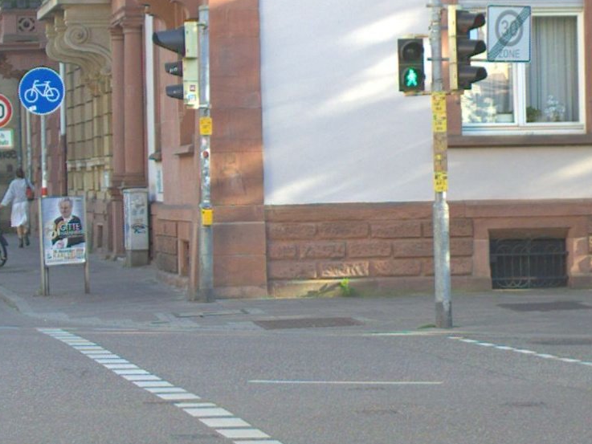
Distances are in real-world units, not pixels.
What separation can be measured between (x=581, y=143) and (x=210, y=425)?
17.8 m

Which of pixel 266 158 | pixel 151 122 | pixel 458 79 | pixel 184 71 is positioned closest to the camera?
pixel 458 79

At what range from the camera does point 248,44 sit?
32842 mm

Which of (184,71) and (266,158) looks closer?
(266,158)

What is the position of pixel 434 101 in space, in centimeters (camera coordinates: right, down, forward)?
(168, -145, 3329)

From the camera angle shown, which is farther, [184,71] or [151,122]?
[151,122]

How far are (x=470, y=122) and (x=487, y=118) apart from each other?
231 inches

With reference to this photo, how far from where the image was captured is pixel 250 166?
3280 centimetres

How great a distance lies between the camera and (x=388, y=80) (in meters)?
33.2

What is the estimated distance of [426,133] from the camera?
3325 centimetres

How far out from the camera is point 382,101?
3318cm

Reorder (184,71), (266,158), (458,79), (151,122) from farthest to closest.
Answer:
(151,122) > (184,71) > (266,158) > (458,79)

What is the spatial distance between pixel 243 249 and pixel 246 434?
55.9 ft

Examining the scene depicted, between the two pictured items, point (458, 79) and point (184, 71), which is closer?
point (458, 79)

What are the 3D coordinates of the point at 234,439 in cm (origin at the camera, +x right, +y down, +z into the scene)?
(-35, 123, 1562)

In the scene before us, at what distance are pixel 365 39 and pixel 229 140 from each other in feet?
7.02

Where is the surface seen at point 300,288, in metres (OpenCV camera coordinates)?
(0.04, 0.79, 32.94)

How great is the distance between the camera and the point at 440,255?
33.3 meters

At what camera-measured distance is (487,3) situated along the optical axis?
33.6 meters

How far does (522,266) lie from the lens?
110ft

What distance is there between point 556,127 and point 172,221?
11.5 m

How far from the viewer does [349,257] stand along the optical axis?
3306cm

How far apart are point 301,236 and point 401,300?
178cm
